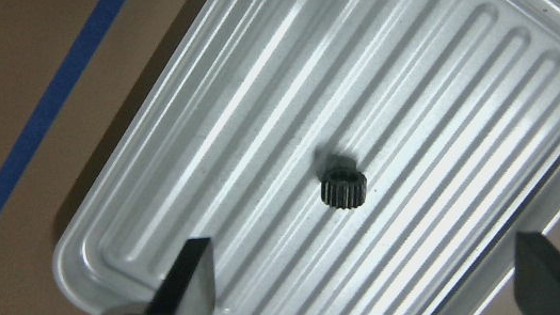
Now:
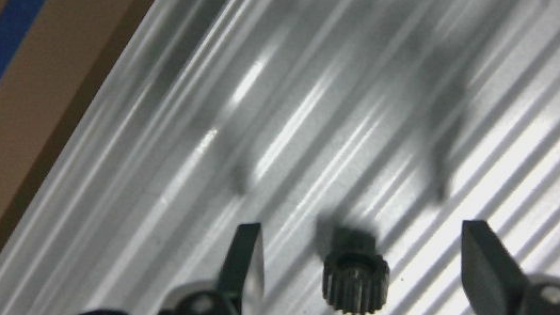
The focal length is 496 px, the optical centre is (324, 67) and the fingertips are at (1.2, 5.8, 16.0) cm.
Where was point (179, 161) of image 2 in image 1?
[219, 112]
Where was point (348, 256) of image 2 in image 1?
[337, 173]
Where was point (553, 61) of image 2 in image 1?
[469, 33]
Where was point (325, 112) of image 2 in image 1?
[320, 73]
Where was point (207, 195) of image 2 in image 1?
[238, 136]
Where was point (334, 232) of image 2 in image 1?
[327, 158]
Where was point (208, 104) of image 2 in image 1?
[239, 70]
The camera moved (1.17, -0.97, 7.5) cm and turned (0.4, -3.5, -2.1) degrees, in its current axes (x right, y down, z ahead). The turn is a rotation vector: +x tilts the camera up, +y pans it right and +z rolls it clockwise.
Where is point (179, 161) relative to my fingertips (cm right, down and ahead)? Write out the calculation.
In image 1: (219, 112)
Lens distortion: small
Corrected for the turn = (219, 112) rotated by (-0.4, 3.5, 2.1) degrees = (249, 112)
Parallax in x = 249 - 179 = 70 px
Pixels from centre = 249 - 324 = -75 px
Depth = (focal length · move right - pixels from centre · move ahead) / parallax = (496 · 1.17 - (-75) · 7.5) / 70 = (580.32 - (-562.5)) / 70 = 1142.82 / 70 = 16.3 cm
Right of the camera = (x - centre x) · depth / focal length = (179 - 324) · 16.3 / 496 = -4.8 cm
Down from the camera = (y - centre y) · depth / focal length = (161 - 67) · 16.3 / 496 = 3.1 cm
From the fingertips = (right, down, depth) - fingertips = (-4.8, 3.1, 16.3) - (1.2, 5.8, 16.0) = (-6.0, -2.7, 0.3) cm
If I closed now, would that point be between the fingertips? no
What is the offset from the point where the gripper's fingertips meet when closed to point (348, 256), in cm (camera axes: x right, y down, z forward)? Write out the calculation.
In image 1: (337, 173)
Lens distortion: small
Corrected for the turn = (337, 173) rotated by (-0.4, 3.5, 2.1) degrees = (363, 178)
Parallax in y = 178 - 256 = -78 px
Pixels from centre = 178 - 67 = 111 px
Depth = (focal length · move down - pixels from centre · move ahead) / parallax = (496 · (-0.97) - 111 · 7.5) / (-78) = (-481.12 - 832.5) / (-78) = -1313.62 / (-78) = 16.8 cm
Right of the camera = (x - centre x) · depth / focal length = (348 - 324) · 16.8 / 496 = 0.8 cm
Down from the camera = (y - centre y) · depth / focal length = (256 - 67) · 16.8 / 496 = 6.4 cm
From the fingertips = (right, down, depth) - fingertips = (0.8, 6.4, 16.8) - (1.2, 5.8, 16.0) = (-0.4, 0.6, 0.8) cm
If I closed now, would that point be between the fingertips? maybe
